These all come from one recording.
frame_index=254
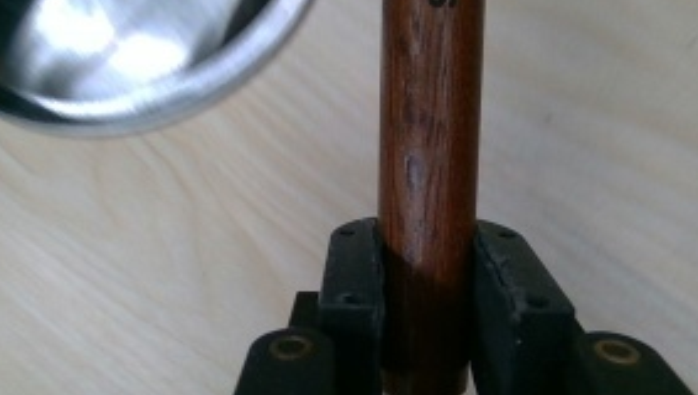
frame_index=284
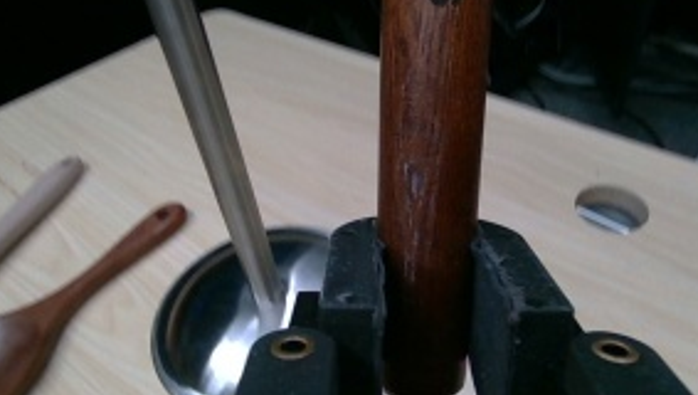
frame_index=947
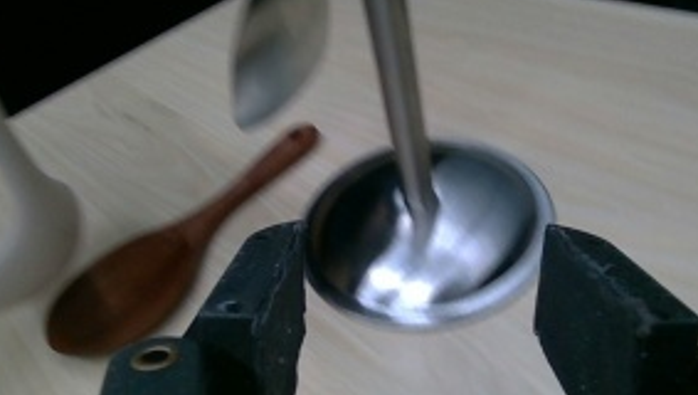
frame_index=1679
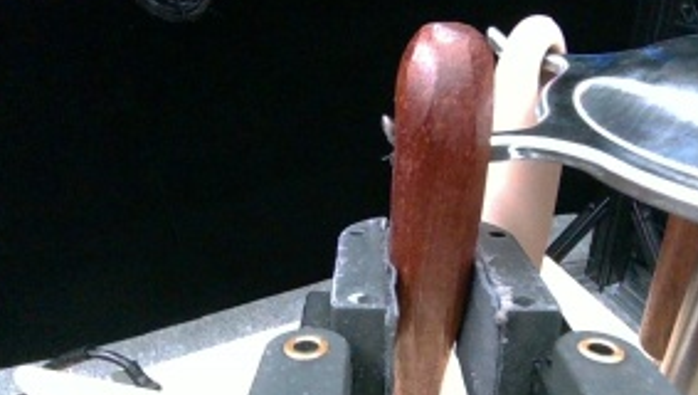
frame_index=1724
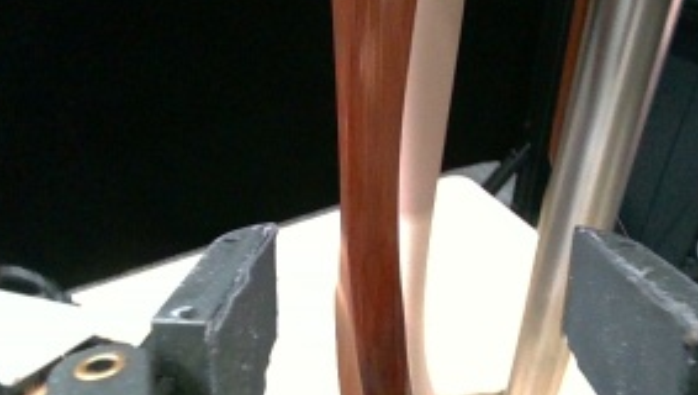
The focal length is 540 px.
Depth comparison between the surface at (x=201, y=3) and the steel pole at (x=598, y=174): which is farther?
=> the surface at (x=201, y=3)
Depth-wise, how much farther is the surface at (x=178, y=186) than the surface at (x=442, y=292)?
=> 72.7 centimetres
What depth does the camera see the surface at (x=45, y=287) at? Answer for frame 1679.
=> 119.5 centimetres
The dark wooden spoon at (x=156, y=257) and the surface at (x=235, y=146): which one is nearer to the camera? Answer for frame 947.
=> the dark wooden spoon at (x=156, y=257)
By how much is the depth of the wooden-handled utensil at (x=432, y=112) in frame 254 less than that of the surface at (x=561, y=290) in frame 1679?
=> 53.7 centimetres
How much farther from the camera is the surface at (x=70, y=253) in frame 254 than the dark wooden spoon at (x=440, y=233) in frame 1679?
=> 8.4 centimetres
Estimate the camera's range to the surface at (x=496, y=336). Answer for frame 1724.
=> 48.2 centimetres
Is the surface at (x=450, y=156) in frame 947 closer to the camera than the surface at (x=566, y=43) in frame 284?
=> yep
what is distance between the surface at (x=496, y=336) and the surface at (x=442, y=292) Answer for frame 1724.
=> 7.4 centimetres
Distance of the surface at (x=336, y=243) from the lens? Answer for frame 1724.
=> 60.1 centimetres
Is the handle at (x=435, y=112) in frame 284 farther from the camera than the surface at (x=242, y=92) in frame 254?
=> nope
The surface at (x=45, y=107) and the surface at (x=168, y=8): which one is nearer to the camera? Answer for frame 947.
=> the surface at (x=45, y=107)
